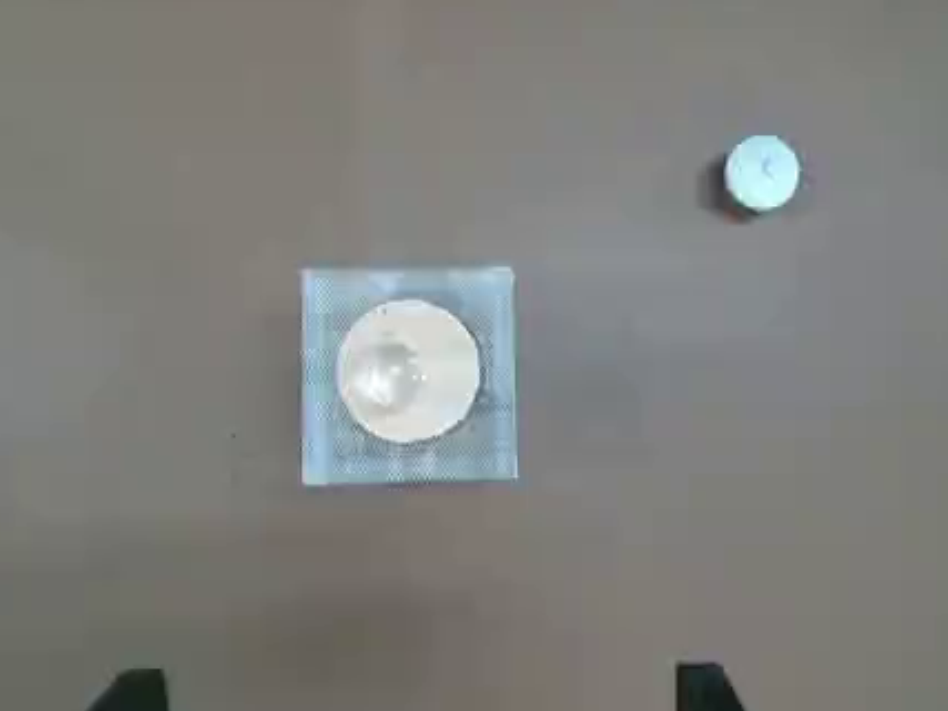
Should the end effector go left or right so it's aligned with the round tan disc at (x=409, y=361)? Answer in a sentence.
The lateral correction needed for the round tan disc at (x=409, y=361) is to the left.
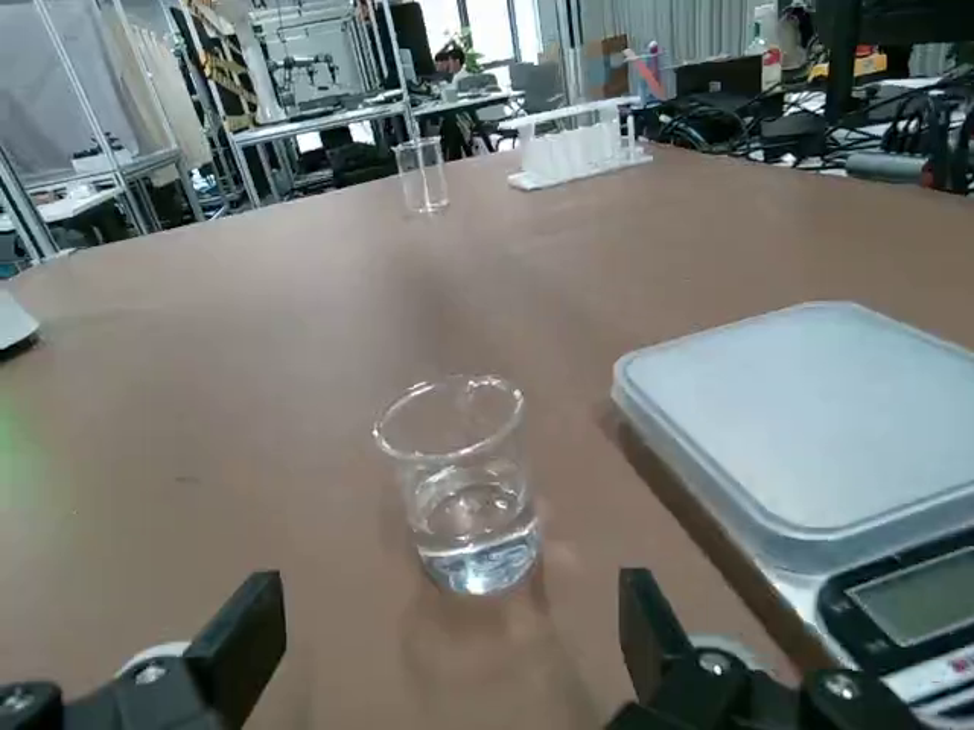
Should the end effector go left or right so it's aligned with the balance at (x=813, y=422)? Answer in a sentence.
The lateral correction needed for the balance at (x=813, y=422) is to the right.
